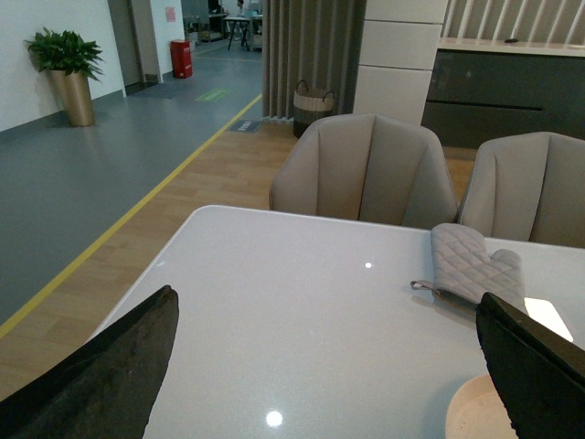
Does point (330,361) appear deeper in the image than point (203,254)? No.
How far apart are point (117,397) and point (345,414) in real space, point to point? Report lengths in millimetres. 411
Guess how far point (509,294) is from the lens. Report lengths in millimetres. 578
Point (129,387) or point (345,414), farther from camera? point (345,414)
